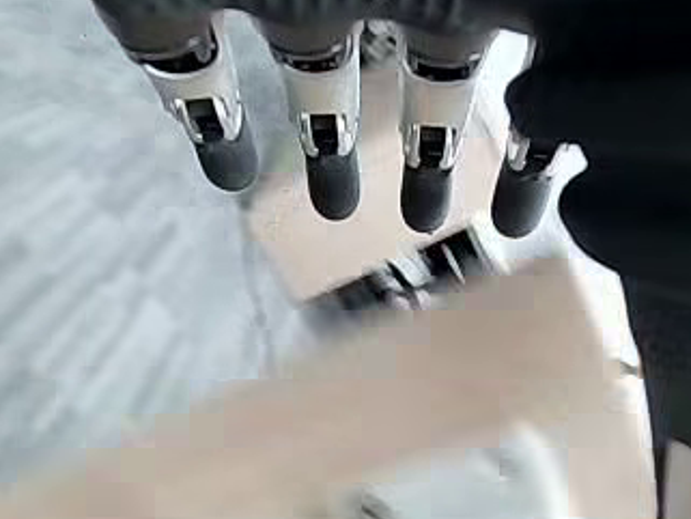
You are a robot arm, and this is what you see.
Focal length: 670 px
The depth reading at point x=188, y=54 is 14 centimetres.
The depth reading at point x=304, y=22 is 9 centimetres.
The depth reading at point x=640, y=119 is 6 centimetres.
